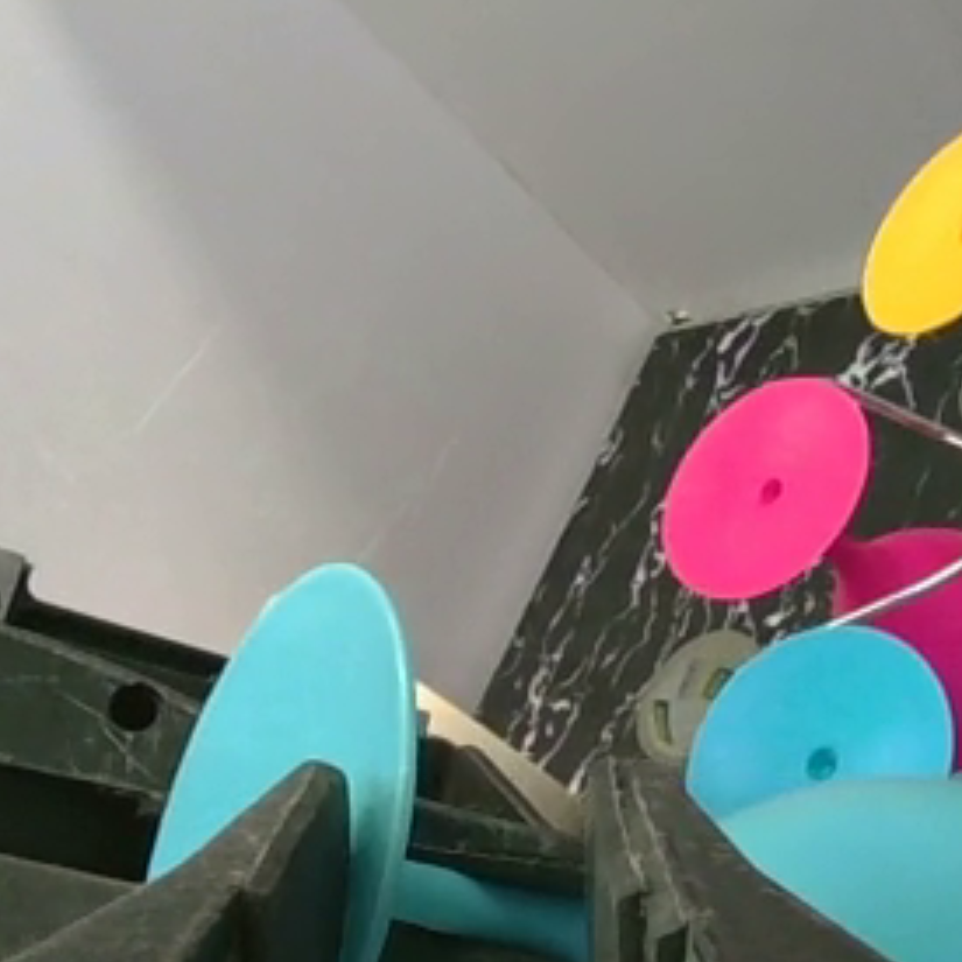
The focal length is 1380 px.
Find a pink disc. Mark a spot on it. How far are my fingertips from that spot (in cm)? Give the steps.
Where the fingertips would meet: pixel (466, 780), depth: about 14.9 cm
Pink disc: pixel (767, 487), depth: about 42.3 cm
Ahead = object depth - fingertip depth = 42.3 - 14.9 = 27.4 cm
Right of the fingertips: about 7.7 cm
Down from the fingertips: about -5.9 cm
Distance = sqrt(ahead^2 + right^2 + down^2) = sqrt(27.4^2 + 7.7^2 + (-5.9)^2) = 29.1 cm
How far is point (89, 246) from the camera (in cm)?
90.5
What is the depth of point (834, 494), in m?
0.397
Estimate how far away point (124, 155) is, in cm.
91.9
